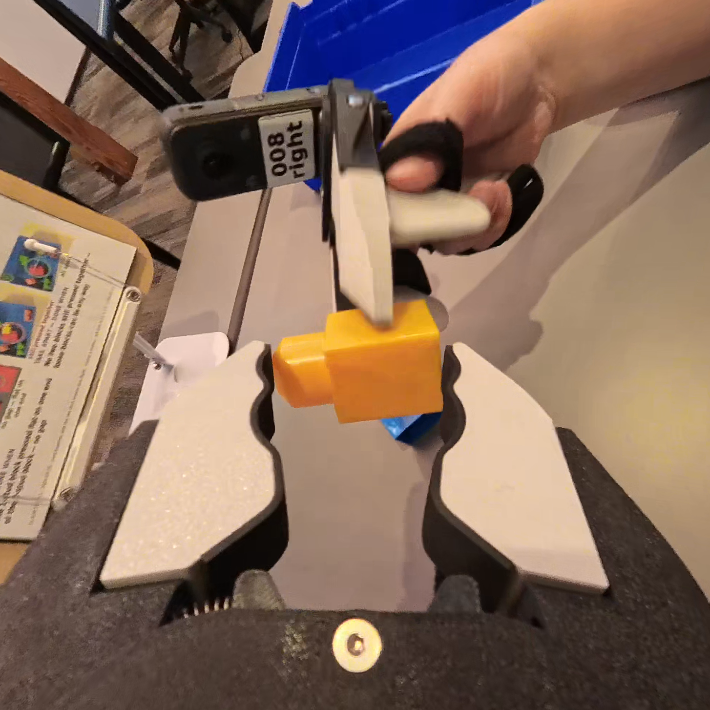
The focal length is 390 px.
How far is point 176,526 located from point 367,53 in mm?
633

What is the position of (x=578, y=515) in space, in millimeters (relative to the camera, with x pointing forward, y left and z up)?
(69, -40, -29)

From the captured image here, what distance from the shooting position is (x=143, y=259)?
16.72 inches

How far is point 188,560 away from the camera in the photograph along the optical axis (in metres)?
0.062

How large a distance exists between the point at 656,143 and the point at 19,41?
5538mm

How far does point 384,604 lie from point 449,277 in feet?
0.954

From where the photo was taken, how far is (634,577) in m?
0.059

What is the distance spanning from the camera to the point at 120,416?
6.320 feet

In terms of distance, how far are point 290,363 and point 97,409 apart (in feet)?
1.020

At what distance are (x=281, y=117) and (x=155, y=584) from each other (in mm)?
221

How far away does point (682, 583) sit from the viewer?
0.059 meters

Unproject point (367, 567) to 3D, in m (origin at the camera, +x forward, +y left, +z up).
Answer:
(0.325, -0.011, -0.181)

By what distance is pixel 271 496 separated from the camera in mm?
72

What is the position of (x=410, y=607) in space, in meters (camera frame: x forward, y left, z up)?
(0.297, -0.043, -0.197)

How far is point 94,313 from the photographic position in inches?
15.10

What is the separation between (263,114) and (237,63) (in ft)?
9.317

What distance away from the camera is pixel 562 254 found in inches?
12.94

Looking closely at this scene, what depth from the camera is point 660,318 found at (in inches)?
10.91
